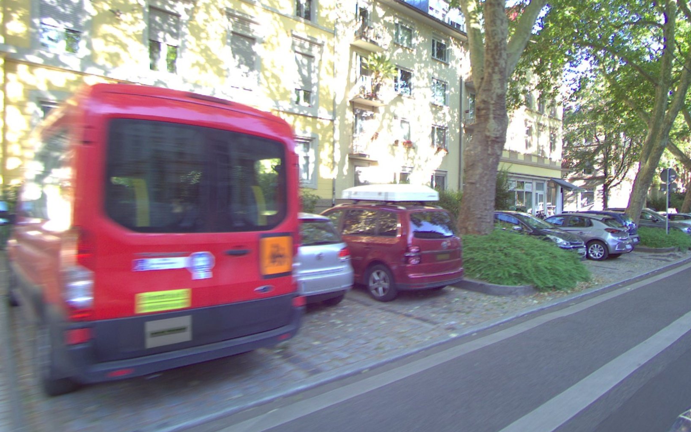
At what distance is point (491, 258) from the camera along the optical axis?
8678mm

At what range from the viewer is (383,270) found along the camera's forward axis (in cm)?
729

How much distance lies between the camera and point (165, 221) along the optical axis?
10.8ft

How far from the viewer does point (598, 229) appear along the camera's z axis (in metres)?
13.4

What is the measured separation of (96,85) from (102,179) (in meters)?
0.65

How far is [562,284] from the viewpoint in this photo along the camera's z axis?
8.43 meters

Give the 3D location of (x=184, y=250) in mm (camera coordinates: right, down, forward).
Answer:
(-1250, 257, 3316)

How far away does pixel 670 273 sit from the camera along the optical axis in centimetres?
1077

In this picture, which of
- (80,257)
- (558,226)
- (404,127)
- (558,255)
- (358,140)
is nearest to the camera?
(80,257)

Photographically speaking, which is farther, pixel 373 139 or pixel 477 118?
pixel 373 139

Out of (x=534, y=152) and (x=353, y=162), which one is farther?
(x=534, y=152)

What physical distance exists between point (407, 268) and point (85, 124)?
16.8 ft

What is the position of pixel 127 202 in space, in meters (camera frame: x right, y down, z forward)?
(-1.58, -0.09, 3.09)

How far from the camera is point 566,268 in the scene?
8995 millimetres

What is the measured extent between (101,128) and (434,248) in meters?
5.34

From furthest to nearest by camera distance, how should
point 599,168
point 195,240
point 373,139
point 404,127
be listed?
point 599,168
point 404,127
point 373,139
point 195,240

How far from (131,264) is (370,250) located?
16.0ft

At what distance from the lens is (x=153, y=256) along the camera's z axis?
3.18 metres

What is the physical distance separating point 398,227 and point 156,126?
473cm

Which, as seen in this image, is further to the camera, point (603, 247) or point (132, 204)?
point (603, 247)

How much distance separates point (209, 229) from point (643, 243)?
18591mm

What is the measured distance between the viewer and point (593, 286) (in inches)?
352

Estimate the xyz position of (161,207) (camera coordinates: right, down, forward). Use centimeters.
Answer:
(-138, -6, 322)
